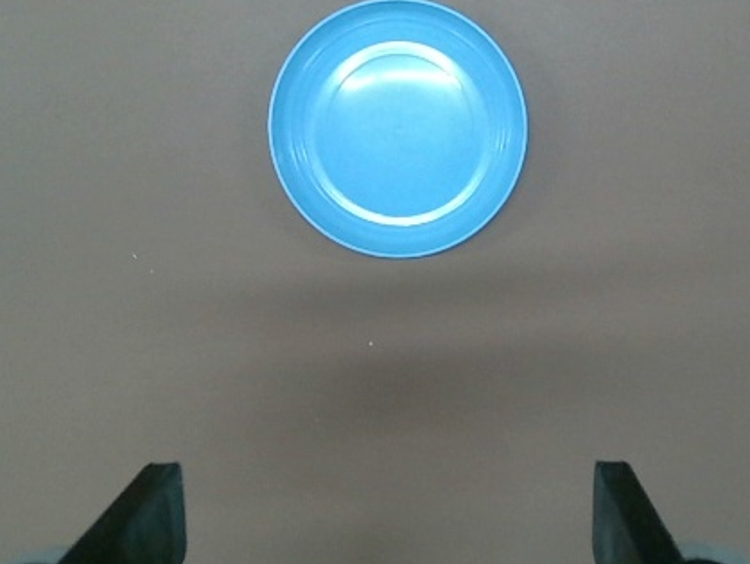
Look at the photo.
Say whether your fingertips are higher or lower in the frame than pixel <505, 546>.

higher

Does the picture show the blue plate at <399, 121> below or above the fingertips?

above

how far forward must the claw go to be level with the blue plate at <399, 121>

40 centimetres

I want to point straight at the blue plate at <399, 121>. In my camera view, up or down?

up

